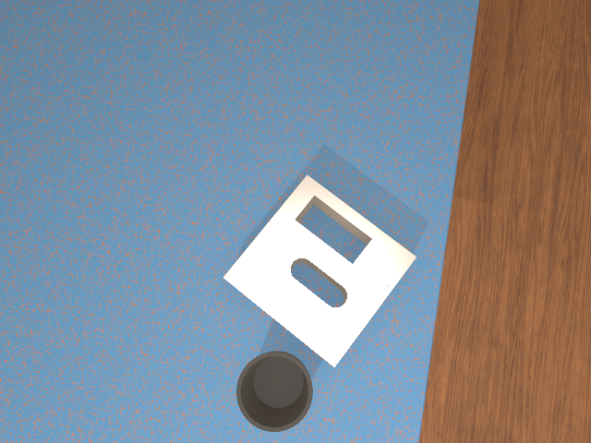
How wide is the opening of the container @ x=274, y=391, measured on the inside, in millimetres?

76

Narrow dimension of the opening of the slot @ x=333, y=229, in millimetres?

44

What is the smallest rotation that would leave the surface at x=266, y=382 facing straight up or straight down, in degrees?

0

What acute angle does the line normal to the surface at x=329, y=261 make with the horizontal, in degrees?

90

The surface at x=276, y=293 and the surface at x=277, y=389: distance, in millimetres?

132

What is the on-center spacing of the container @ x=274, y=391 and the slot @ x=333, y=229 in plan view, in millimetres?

215

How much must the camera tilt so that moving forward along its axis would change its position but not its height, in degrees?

78

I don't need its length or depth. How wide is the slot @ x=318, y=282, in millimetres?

31

